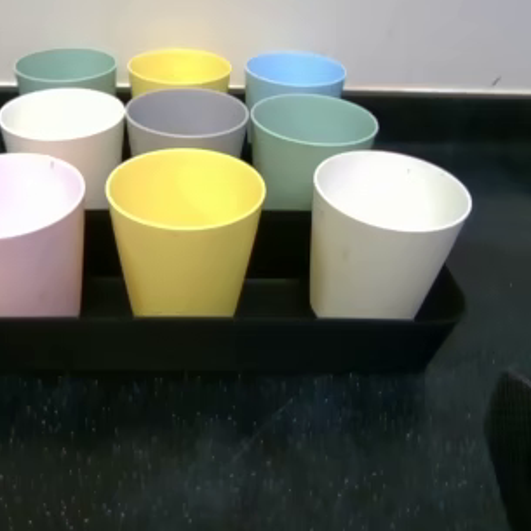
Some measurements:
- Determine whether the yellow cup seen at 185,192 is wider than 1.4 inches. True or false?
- True
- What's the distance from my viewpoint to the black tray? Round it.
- 11 inches
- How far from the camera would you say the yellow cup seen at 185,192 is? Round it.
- 12 inches
